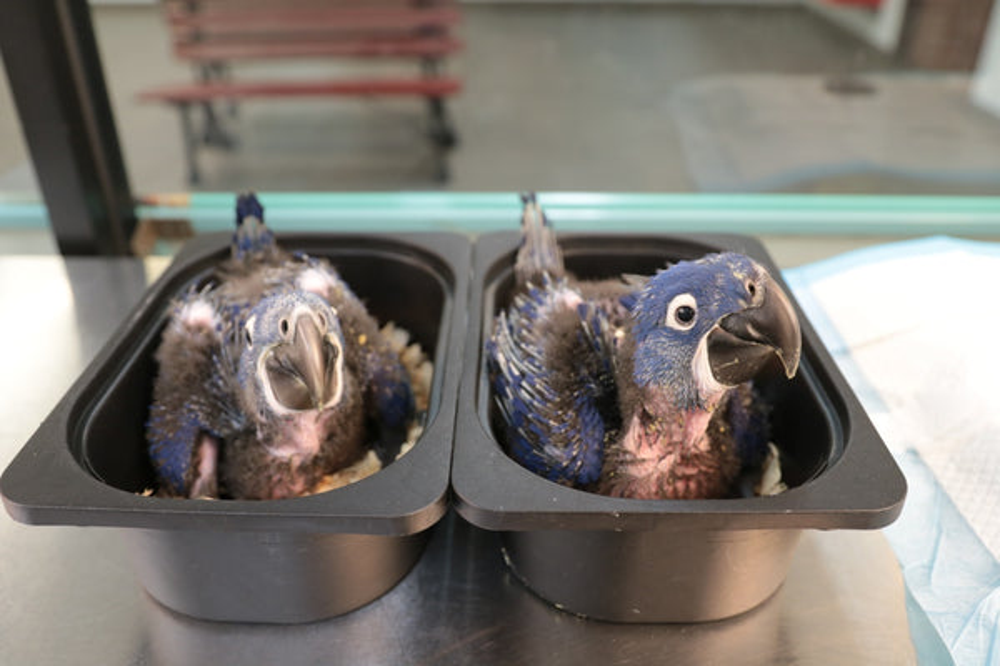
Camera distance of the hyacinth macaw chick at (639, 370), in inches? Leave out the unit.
15.3
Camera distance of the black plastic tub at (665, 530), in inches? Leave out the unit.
14.0
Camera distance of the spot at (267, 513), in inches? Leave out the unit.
13.9
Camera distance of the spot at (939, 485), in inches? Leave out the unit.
17.2
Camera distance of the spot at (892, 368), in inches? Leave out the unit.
19.5
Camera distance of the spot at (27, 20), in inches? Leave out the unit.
21.6
